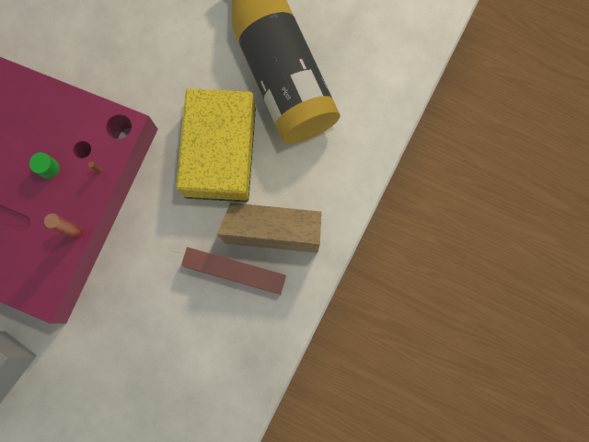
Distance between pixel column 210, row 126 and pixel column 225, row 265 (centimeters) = 11.5
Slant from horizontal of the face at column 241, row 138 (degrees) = 0
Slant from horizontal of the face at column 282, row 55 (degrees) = 3
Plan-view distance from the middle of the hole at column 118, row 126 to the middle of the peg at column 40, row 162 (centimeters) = 6.5
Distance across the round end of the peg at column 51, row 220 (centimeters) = 1.1
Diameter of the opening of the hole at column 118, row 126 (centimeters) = 2.1
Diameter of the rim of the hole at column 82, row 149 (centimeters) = 1.5
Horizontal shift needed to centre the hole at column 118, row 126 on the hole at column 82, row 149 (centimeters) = 3.5
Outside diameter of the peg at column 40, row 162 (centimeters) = 1.7
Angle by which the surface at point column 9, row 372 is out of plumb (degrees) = 0
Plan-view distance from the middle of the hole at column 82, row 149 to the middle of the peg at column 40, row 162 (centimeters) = 3.0
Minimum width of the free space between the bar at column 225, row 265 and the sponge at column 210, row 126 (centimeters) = 4.4
